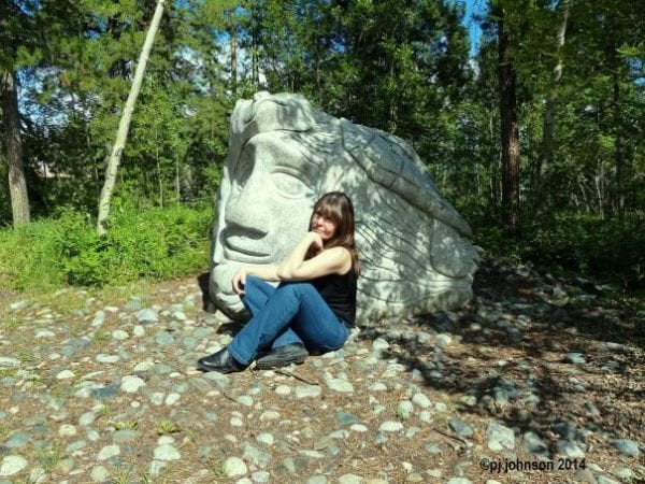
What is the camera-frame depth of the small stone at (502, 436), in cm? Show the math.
Edge pixels: (487, 437), (515, 437)
Actual size across the line of sight: about 17.0 cm
Size in pixels = 515 - 487 = 28 px
Focal length: about 510 px
Depth = focal length * actual size / size in pixels = 510 * 17.0 / 28 = 309.6 cm
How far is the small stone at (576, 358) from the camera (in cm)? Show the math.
Edge pixels: (564, 358), (586, 358)
Actual size across the line of sight: about 17.7 cm
Size in pixels = 586 - 564 = 22 px
Depth = focal length * actual size / size in pixels = 510 * 17.7 / 22 = 410.3 cm
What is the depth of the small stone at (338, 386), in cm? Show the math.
Edge pixels: (326, 383), (353, 387)
Actual size across the line of sight: about 19.7 cm
Size in pixels = sqrt((353 - 326)^2 + (387 - 383)^2) = 27 px
Depth = focal length * actual size / size in pixels = 510 * 19.7 / 27 = 372.1 cm
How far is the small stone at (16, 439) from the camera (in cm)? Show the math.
Edge pixels: (0, 444), (30, 439)
Actual size across the line of sight: about 17.6 cm
Size in pixels = sqrt((30 - 0)^2 + (444 - 439)^2) = 30 px
Depth = focal length * actual size / size in pixels = 510 * 17.6 / 30 = 299.2 cm
